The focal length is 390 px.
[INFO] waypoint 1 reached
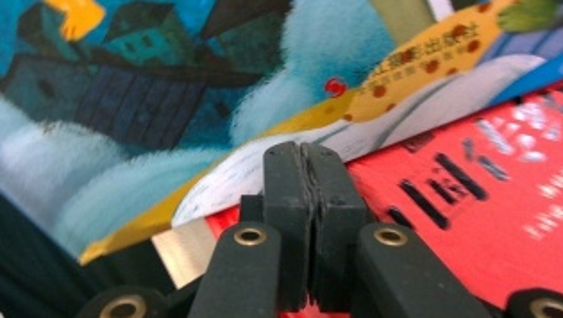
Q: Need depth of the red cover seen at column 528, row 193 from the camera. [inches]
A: Somewhere near 5 inches.
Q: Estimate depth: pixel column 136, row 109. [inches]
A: The depth is 5 inches.
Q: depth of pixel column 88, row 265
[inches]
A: Somewhere near 10 inches.
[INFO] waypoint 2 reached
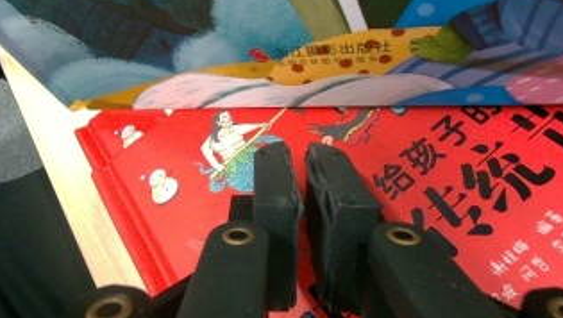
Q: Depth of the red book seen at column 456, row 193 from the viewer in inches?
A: Roughly 4 inches from the viewpoint.
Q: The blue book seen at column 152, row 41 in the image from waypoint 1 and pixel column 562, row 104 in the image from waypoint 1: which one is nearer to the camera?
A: The blue book seen at column 152, row 41 in the image from waypoint 1 is closer.
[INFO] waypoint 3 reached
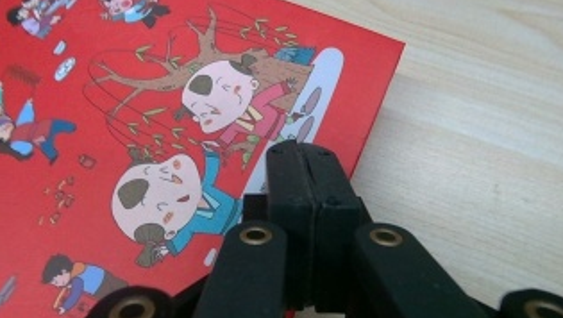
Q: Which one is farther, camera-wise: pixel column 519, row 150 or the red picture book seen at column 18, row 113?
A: Pixel column 519, row 150 is deeper.
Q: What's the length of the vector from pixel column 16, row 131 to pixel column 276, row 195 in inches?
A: The distance is about 3 inches.
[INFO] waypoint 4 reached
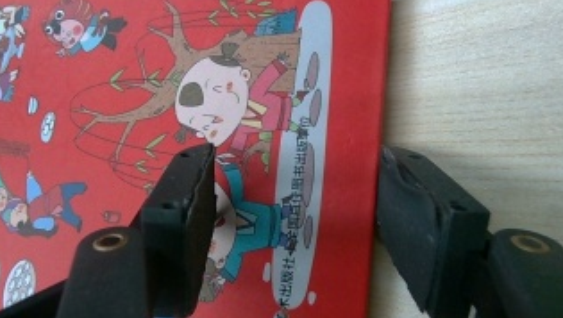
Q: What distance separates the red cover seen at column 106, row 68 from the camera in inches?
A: 5 inches from the camera.
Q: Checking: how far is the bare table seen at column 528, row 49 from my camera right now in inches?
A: Roughly 4 inches from the viewpoint.
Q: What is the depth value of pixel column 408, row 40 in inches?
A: About 5 inches.
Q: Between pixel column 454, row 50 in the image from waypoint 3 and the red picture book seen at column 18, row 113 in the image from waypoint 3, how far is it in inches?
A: I'd say 6 inches.
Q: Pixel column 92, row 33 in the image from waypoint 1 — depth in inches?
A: Looks like 4 inches.
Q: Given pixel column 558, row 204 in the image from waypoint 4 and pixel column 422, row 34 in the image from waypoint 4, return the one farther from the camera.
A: The more distant is pixel column 422, row 34 in the image from waypoint 4.
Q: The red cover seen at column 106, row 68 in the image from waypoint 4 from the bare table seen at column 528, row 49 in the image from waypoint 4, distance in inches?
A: Somewhere around 5 inches.
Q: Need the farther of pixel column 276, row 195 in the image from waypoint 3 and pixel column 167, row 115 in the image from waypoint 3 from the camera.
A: Pixel column 167, row 115 in the image from waypoint 3 is the farther one.
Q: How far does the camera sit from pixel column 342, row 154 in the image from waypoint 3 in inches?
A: Depth: 4 inches.
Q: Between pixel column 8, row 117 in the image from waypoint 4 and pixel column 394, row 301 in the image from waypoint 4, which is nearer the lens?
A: Going with pixel column 394, row 301 in the image from waypoint 4.
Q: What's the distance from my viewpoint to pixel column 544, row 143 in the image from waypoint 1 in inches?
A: It's roughly 6 inches from the lens.
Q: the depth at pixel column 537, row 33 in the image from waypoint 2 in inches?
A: Around 3 inches.
